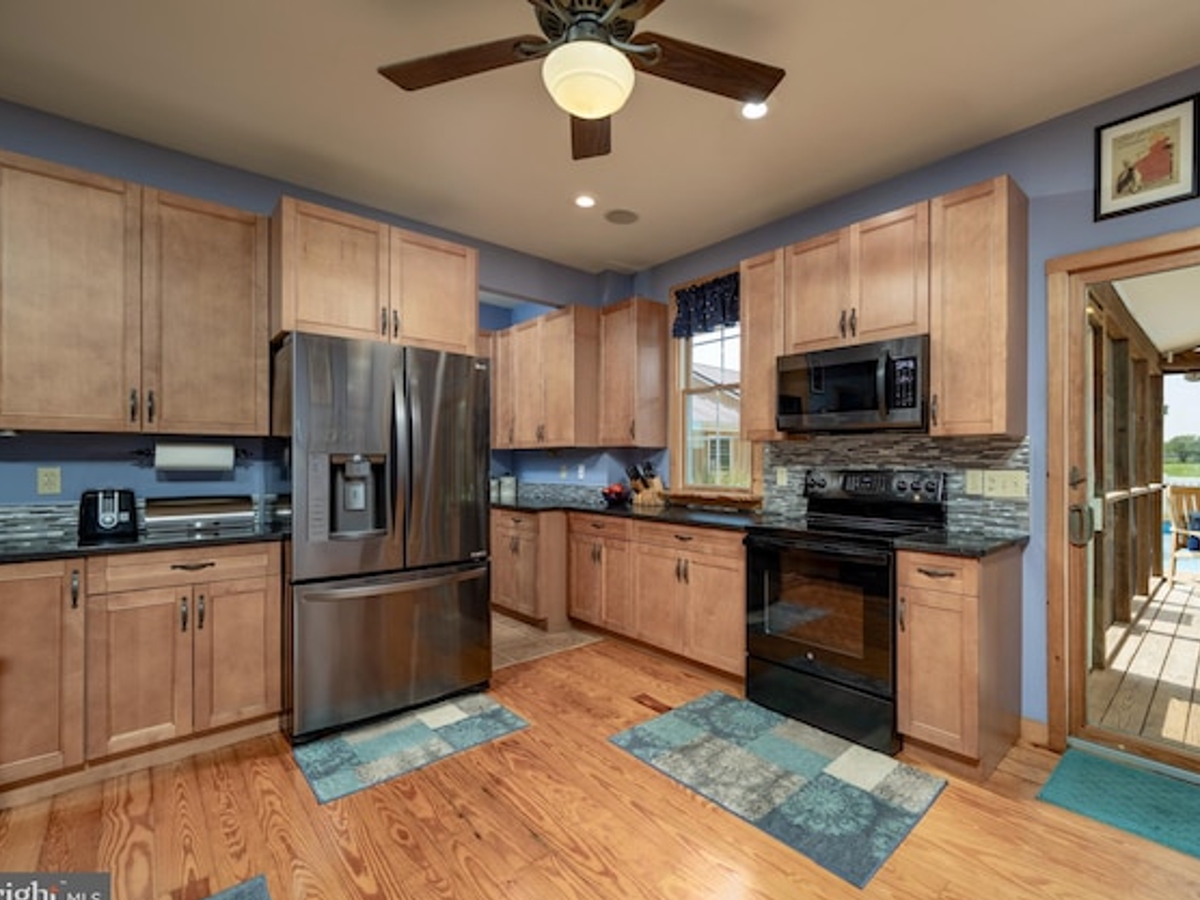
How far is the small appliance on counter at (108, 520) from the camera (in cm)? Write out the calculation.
Edges: (77, 517), (138, 517)
Real size ≈ 26.7 cm
Size in the image = 138 − 77 = 61 px
Focal length ≈ 570 px
Distance from the camera = focal length × real size ÷ size in the image = 570 × 26.7 ÷ 61 = 249.5 cm
